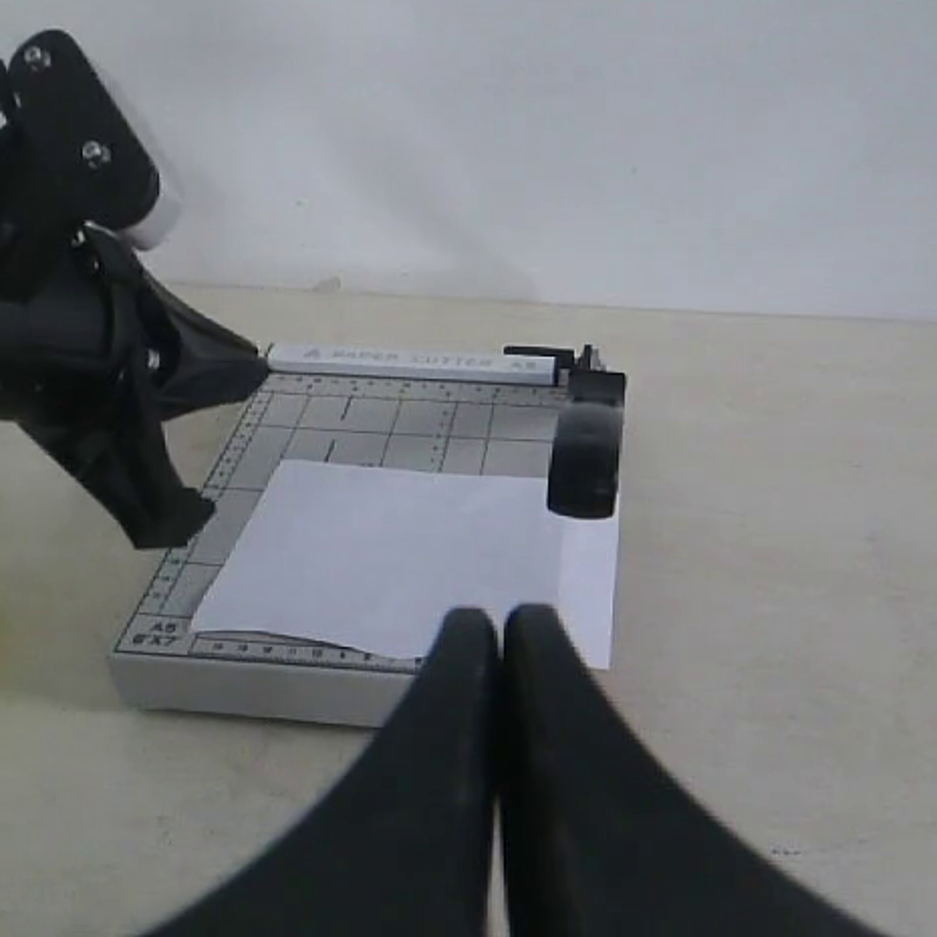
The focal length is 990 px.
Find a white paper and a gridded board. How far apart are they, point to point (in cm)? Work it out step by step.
White paper: at (412, 555), depth: about 44.3 cm
Gridded board: at (391, 434), depth: about 51.9 cm
Gap across the image: about 5.4 cm
Depth gap = 51.9 - 44.3 = 7.6 cm
Total distance = sqrt(gap across the image^2 + depth gap^2) = sqrt(5.4^2 + 7.6^2) = 9.3 cm
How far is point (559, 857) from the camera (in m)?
0.069
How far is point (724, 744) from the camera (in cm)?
40.7
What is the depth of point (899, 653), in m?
0.443
